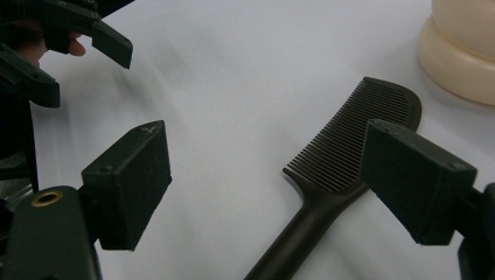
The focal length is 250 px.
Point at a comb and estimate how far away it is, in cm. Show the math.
Position in the image: (322, 170)
Endpoints: (295, 156), (350, 203)
Size in pixels = √((350 − 295)² + (203 − 156)²) = 72 px
Physical size ≈ 4.7 cm
Depth = focal length × physical size / size in pixels = 250 × 4.7 / 72 = 16.3 cm
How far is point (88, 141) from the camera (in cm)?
24.7
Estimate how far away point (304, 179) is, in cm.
16.4
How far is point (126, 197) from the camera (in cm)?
6.9
